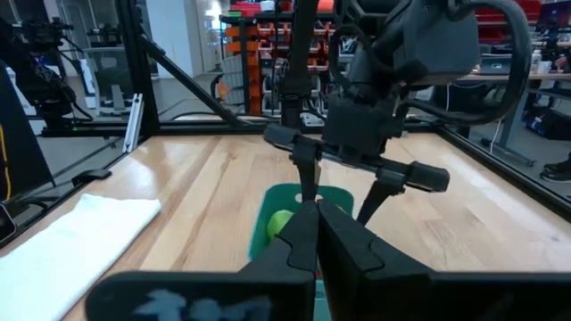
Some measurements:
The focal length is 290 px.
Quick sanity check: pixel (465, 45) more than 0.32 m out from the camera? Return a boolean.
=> False
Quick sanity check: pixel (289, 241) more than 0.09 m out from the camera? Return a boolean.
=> False
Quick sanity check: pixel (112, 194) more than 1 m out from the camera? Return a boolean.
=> False
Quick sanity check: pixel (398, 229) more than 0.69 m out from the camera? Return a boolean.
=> False
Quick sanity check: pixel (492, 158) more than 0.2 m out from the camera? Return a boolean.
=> True
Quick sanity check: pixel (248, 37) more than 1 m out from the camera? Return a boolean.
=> True
